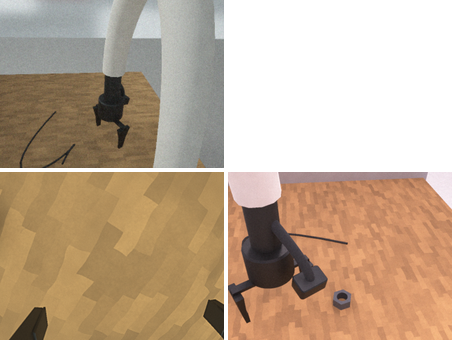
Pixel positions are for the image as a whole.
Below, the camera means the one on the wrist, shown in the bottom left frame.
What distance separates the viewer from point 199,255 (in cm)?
12.0

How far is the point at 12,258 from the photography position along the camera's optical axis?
102 millimetres

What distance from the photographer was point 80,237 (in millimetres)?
105

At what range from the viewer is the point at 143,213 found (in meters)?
0.105

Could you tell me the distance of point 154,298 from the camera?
12.5 centimetres

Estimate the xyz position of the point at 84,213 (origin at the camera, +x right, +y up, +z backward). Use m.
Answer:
(-0.016, 0.026, -0.100)

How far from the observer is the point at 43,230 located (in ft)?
0.328

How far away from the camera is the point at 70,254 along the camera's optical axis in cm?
10.7

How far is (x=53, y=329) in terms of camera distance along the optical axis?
123mm

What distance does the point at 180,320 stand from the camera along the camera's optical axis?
0.136 metres
